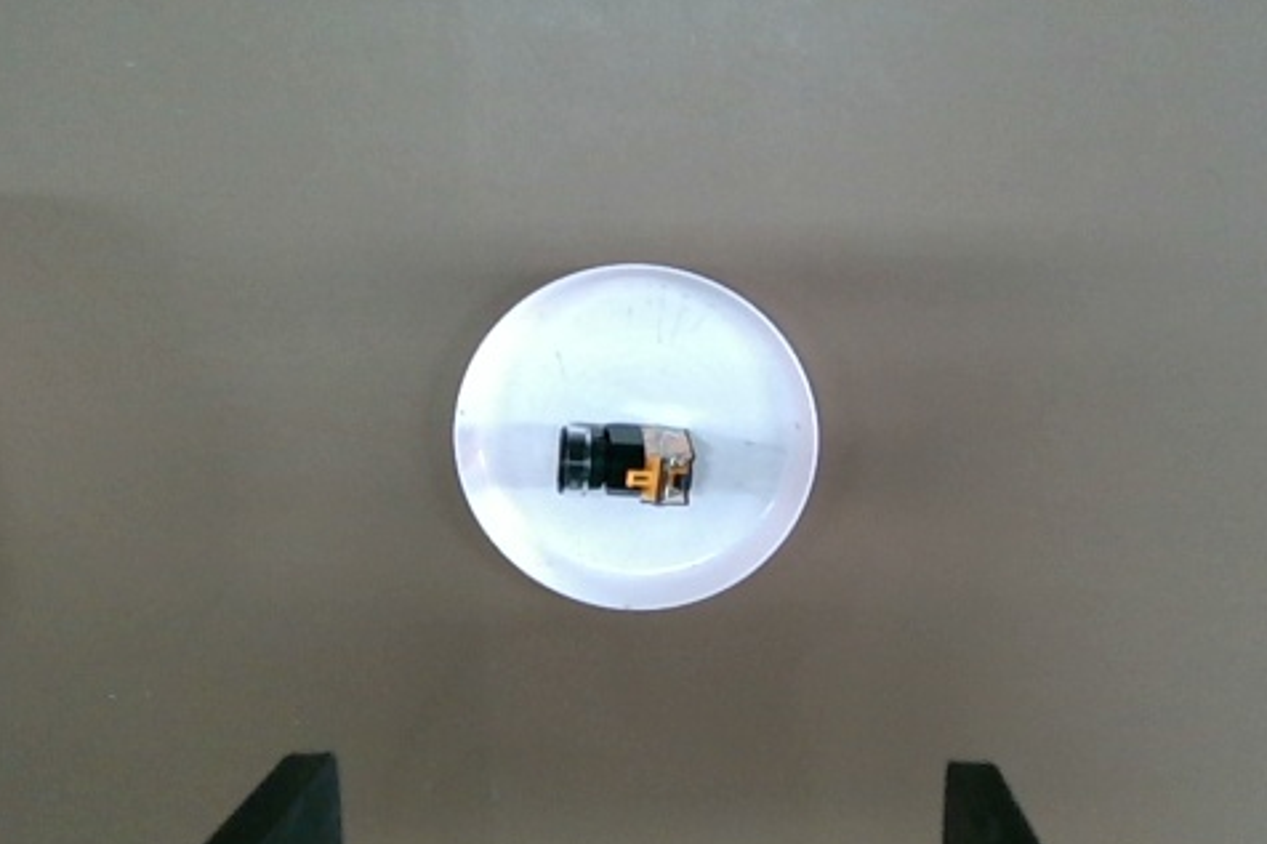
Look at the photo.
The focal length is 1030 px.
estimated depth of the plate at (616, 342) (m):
0.53
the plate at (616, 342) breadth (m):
0.18
